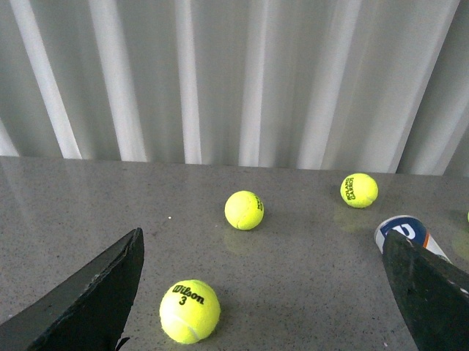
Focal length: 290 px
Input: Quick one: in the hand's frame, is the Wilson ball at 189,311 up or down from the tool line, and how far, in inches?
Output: It's 8.2 in down in the gripper's frame.
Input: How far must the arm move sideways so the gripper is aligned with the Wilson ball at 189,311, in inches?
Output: 2.2 in to the left, roughly.
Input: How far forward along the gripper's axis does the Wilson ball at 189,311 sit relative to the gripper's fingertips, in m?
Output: Approx. 0.120 m.
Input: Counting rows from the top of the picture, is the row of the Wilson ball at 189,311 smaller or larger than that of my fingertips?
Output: The row number is larger for the Wilson ball at 189,311.
